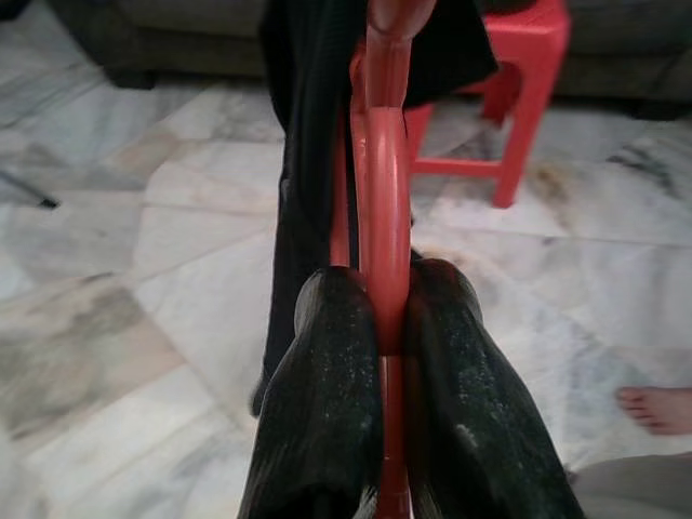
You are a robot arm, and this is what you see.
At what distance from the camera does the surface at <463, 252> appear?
1036 millimeters.

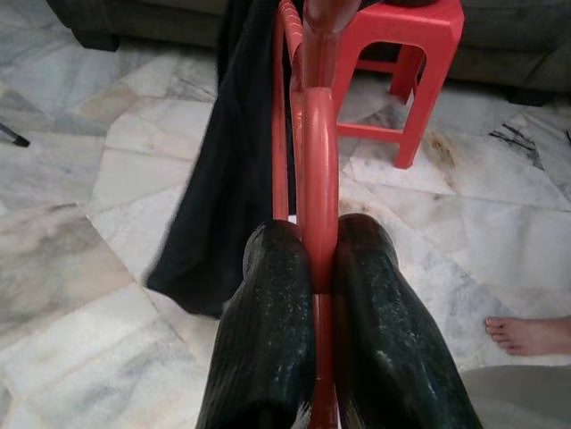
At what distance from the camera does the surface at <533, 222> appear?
1072 millimeters.

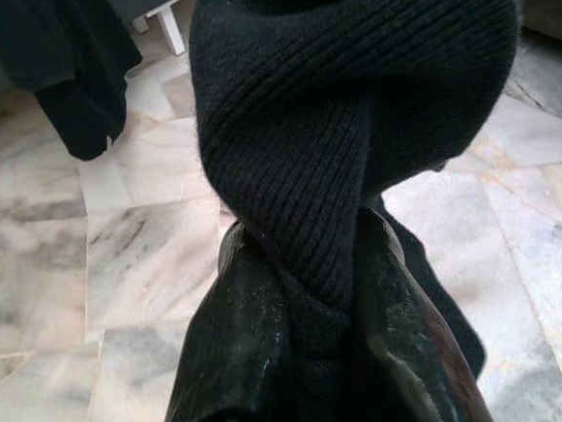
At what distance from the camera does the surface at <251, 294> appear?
58 millimeters.

